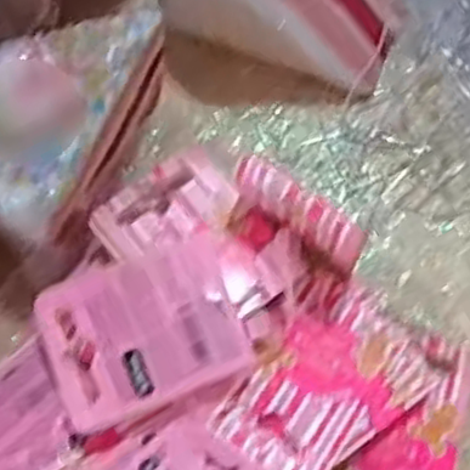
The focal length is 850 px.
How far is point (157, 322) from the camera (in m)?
0.256
